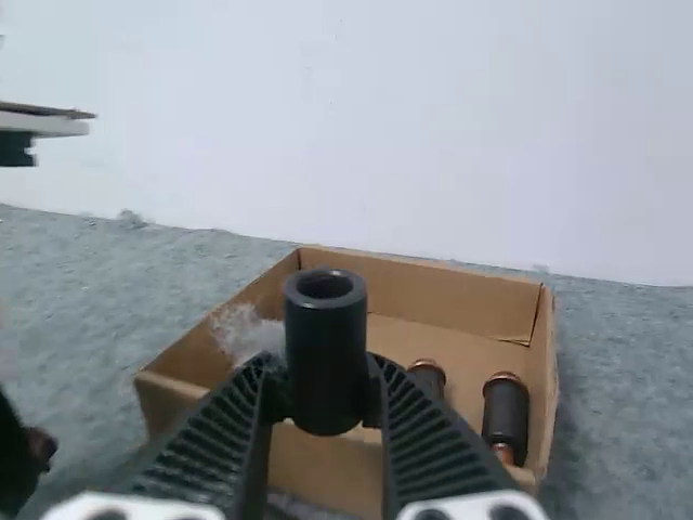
> I'd like to know the width of the smooth black sleeve.
1.8 centimeters.
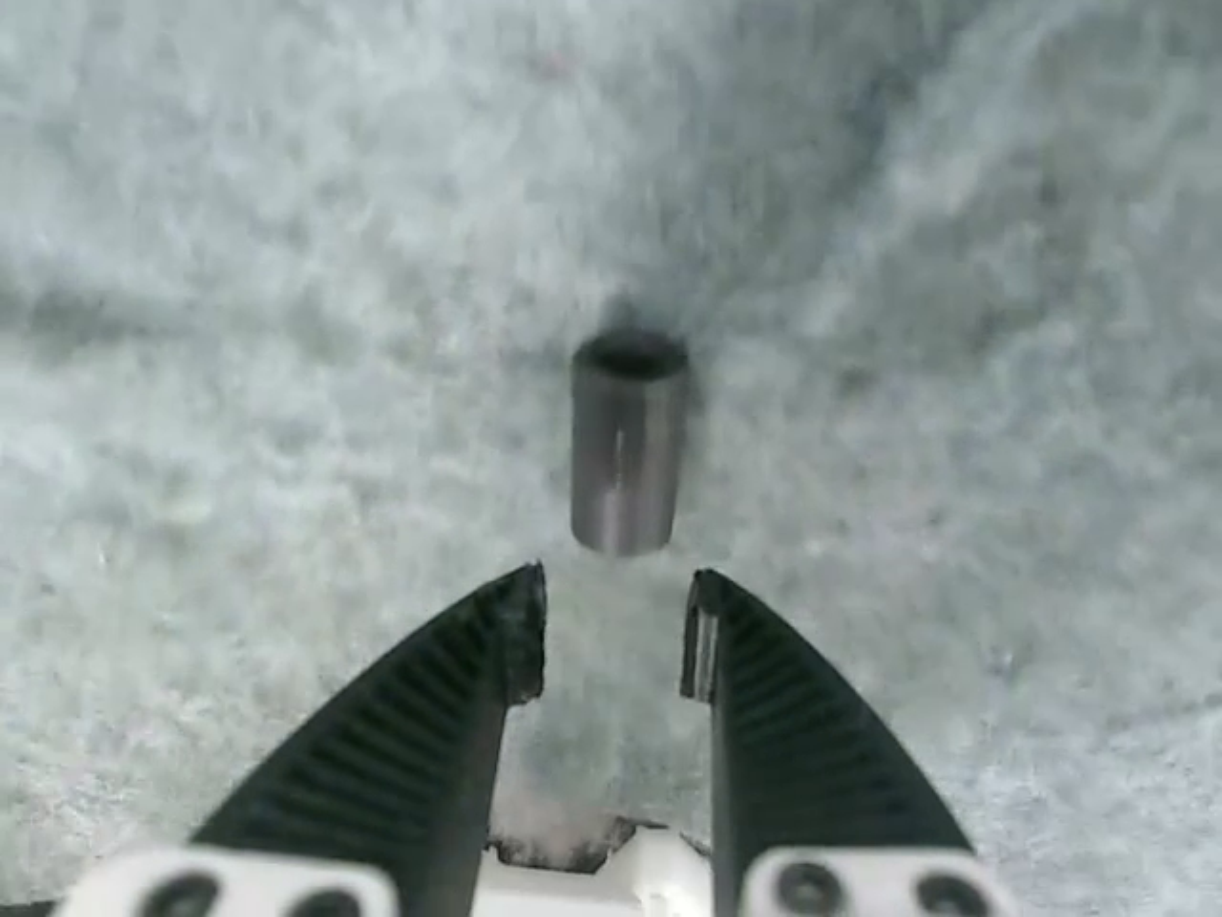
> I'd like to know the width of the single dark sleeve.
1.9 centimeters.
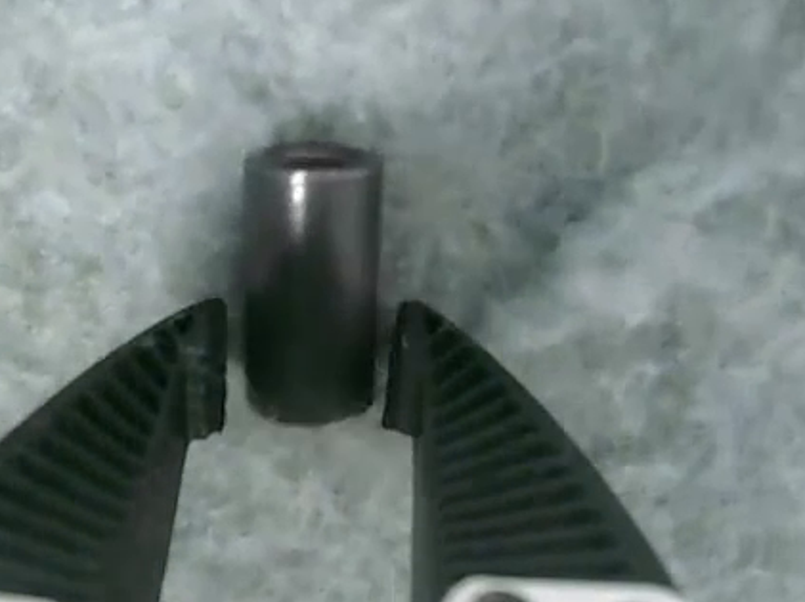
> I'd like to know the width of the smooth dark cylindrical sleeve.
1.8 centimeters.
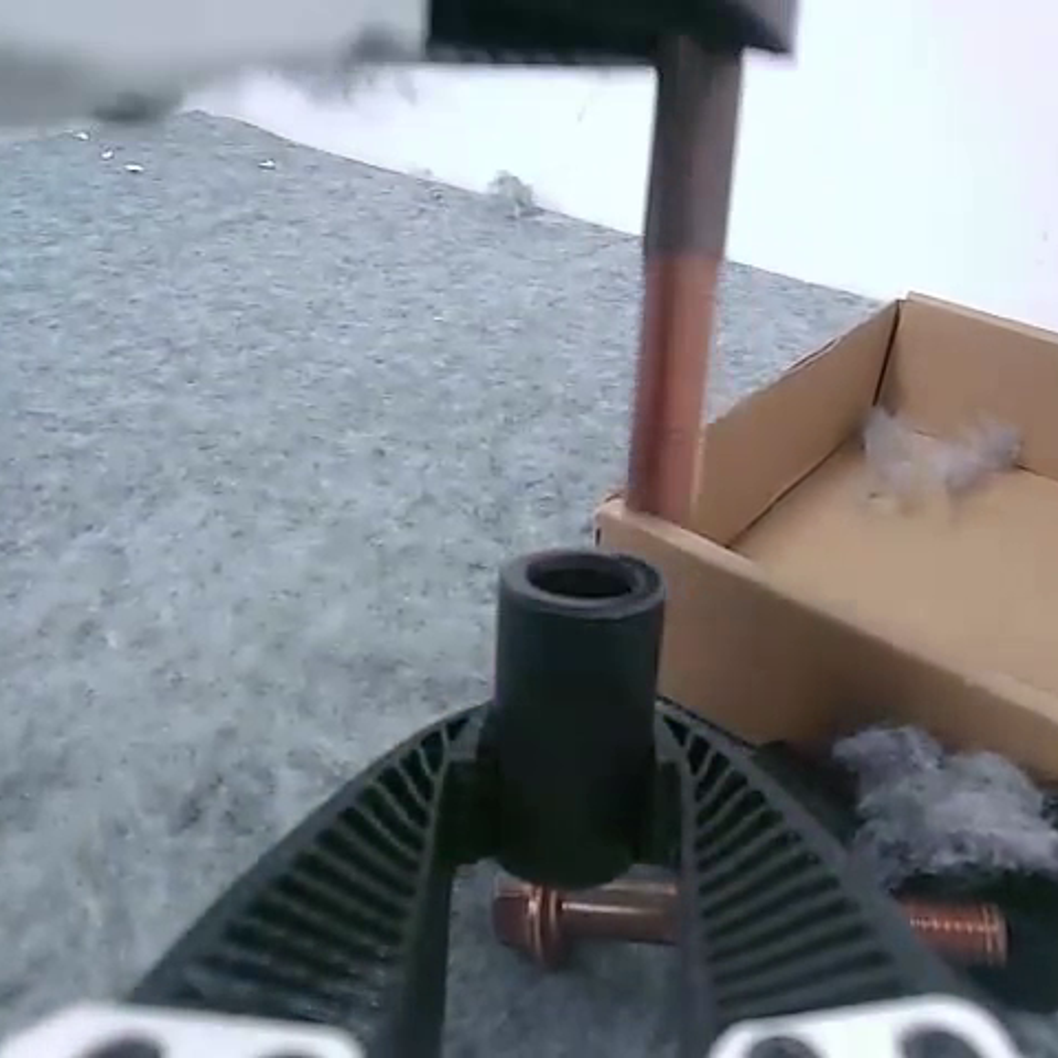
> I'd like to know the width of the black sleeve.
1.9 centimeters.
